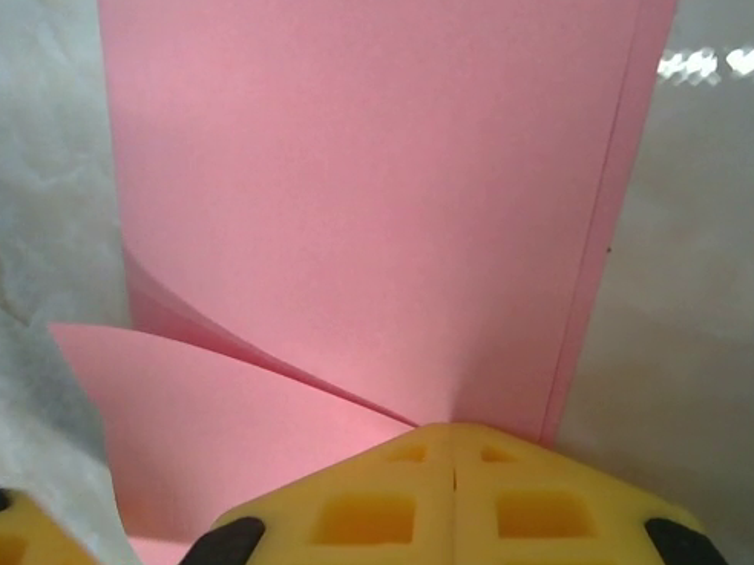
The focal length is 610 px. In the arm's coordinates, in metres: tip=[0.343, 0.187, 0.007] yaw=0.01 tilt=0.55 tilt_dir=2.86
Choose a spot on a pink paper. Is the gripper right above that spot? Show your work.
Pink paper: pixel (207, 432)
Spot straight below the gripper: (459, 453)
Error right in the image ≈ -0.062 m
Error up in the image ≈ -0.019 m, ignoring height (the point only appears above the landing spot because of the viewpoint)
Image right, in the arm's axes = (cos(yaw), sin(yaw)) = (cos(0.01), sin(0.01)) = (1.000, 0.010)
Image up, in the arm's axes = (-sin(yaw), cos(yaw)) = (-0.010, 1.000)
Move = error right × image right + error up × image up = -0.062 × (1.000, 0.010) + (-0.019) × (-0.010, 1.000) = (-0.062, -0.020) m
Target = tip + move = (0.343, 0.187) + (-0.062, -0.020) = (0.281, 0.167) m
Distance to move = √((-0.062)² + (-0.020)²) = 0.065 m
Lined up (within 0.02 m)? 0.065 ≥ 0.02, so no
